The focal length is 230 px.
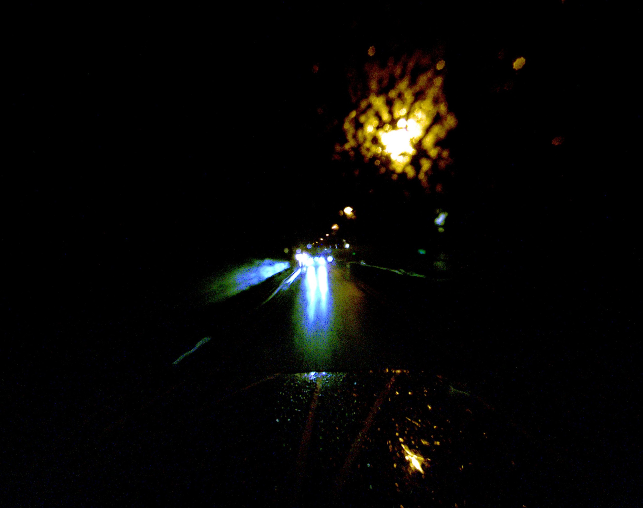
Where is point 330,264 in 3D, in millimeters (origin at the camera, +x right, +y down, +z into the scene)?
(1150, 1127, 32495)

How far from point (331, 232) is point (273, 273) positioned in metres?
23.3

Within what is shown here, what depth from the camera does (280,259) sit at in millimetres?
18699

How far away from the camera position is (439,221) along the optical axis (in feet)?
41.8

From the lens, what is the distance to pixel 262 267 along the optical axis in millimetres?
12450

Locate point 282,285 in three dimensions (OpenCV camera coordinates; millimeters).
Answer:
(-1971, 1450, 11185)

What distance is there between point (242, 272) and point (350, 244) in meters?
36.3

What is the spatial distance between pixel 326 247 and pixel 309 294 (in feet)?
223

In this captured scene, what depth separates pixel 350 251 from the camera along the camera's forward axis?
4468cm

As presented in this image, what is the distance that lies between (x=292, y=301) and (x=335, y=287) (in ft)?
11.1

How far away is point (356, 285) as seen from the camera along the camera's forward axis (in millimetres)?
11494

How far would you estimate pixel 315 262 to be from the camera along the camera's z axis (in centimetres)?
2906

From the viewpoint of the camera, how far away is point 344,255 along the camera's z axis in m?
49.9

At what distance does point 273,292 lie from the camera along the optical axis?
938 centimetres

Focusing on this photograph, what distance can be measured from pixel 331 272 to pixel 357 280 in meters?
6.77

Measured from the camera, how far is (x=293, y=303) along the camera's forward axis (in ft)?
25.1

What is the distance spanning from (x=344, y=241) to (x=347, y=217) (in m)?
27.3

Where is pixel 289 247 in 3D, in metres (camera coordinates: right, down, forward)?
(-3.85, -1.09, 26.45)
